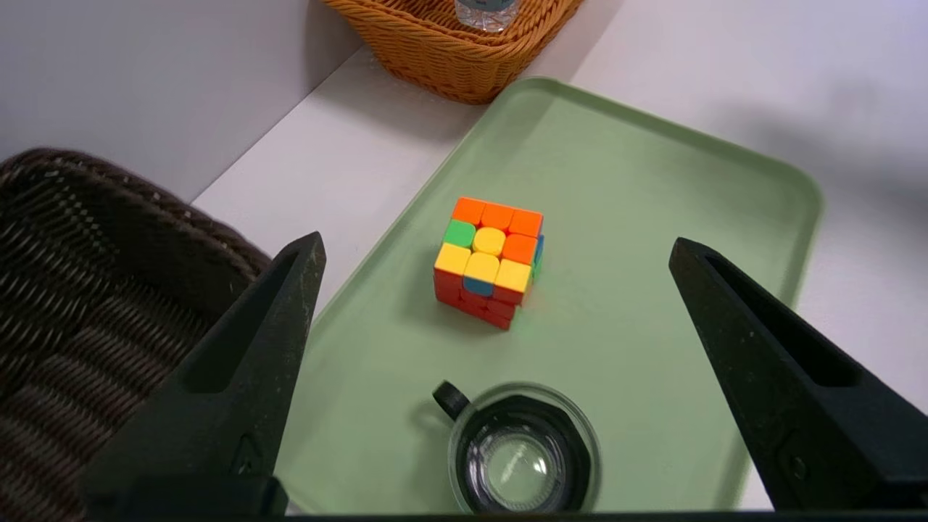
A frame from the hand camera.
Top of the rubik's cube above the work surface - 60 millimetres
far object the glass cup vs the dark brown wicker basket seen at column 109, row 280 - the dark brown wicker basket
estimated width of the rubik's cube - 59 millimetres
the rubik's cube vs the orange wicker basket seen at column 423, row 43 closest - the rubik's cube
